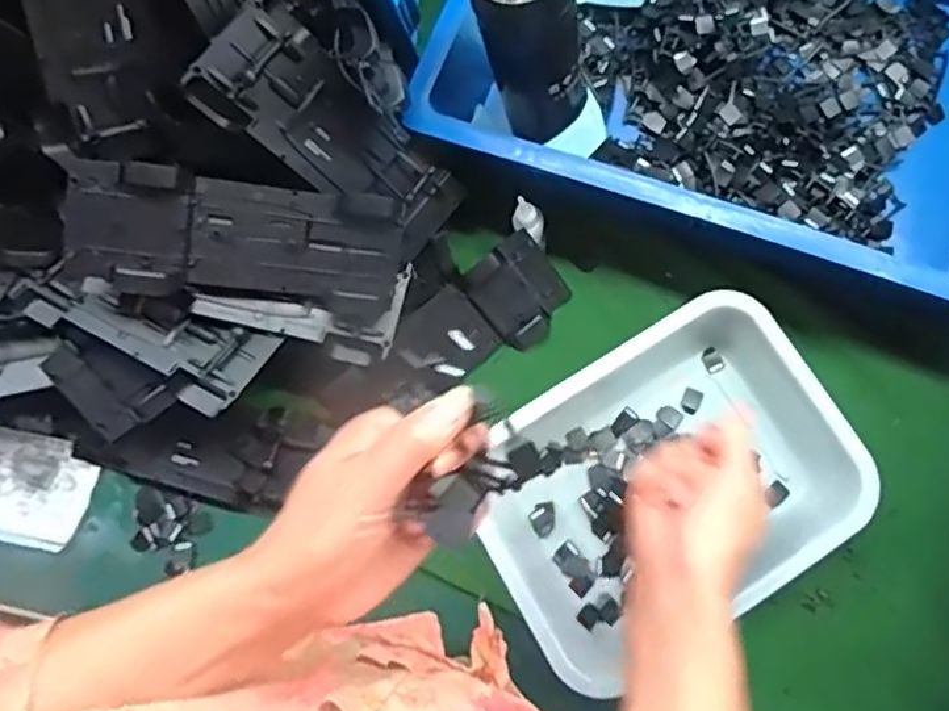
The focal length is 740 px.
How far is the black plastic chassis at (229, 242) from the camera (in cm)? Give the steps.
Endpoints: (61, 217), (402, 266)
Physical size ≈ 22.2 cm
Size in pixels = sqrt((402 - 61)^2 + (266 - 217)^2) = 345 px
Depth = focal length * physical size / size in pixels = 740 * 22.2 / 345 = 47.6 cm
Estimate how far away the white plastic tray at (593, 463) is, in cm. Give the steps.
Endpoints: (512, 600), (828, 393)
Physical size ≈ 27.1 cm
Size in pixels = sqrt((828 - 512)^2 + (600 - 393)^2) = 378 px
Depth = focal length * physical size / size in pixels = 740 * 27.1 / 378 = 53.1 cm
